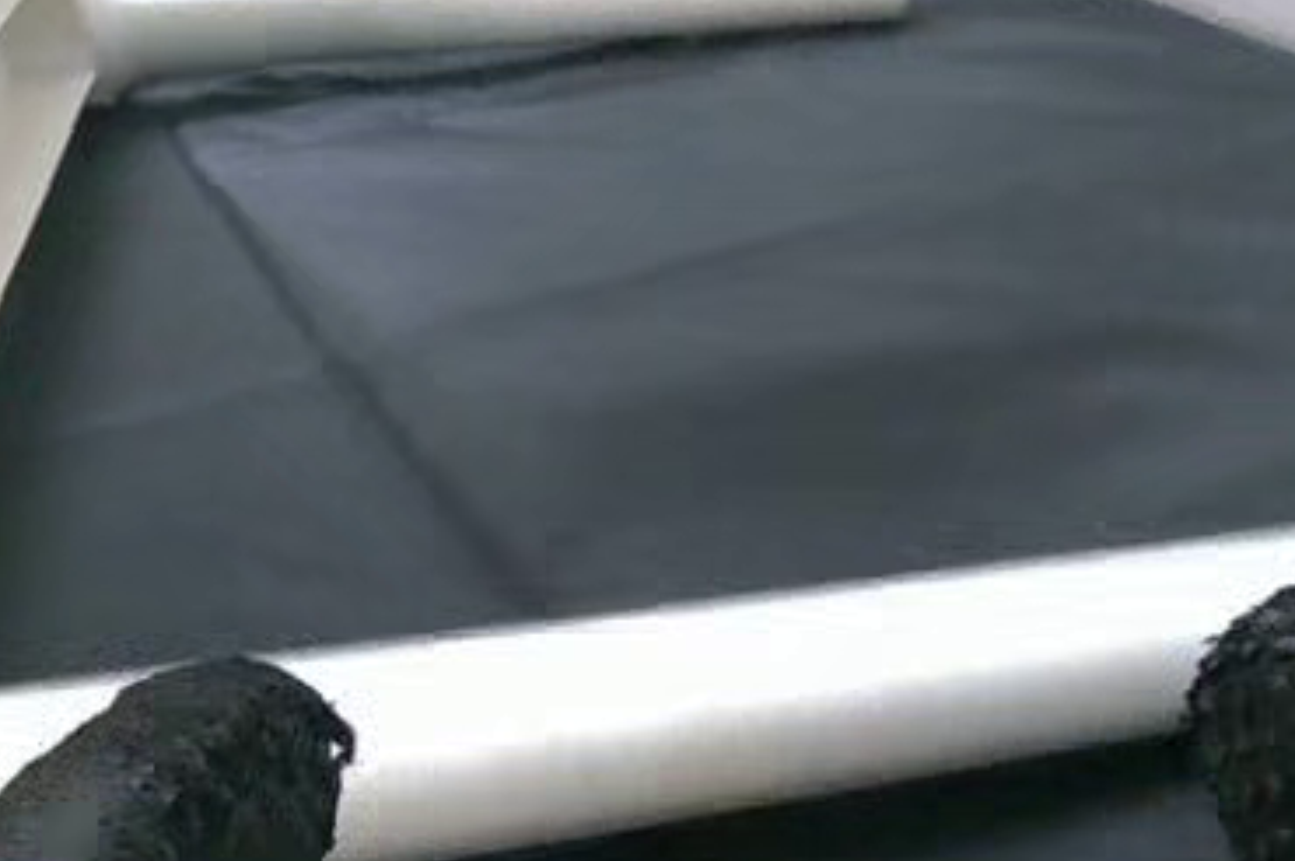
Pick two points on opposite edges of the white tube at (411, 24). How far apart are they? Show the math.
True size ≈ 38.2 cm
Endpoints: (97, 35), (905, 9)
Size in the image = √((905 − 97)² + (35 − 9)²) = 808 px
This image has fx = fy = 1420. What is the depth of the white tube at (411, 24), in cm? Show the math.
Depth = focal length × true size ÷ size in the image = 1420 × 38.2 ÷ 808 = 67.1 cm
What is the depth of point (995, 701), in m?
0.23
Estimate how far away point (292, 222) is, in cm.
52.5
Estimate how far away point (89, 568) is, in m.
0.34
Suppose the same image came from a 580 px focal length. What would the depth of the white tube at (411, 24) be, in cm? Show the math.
Depth = focal length × true size ÷ size in the image = 580 × 38.2 ÷ 808 = 27.4 cm
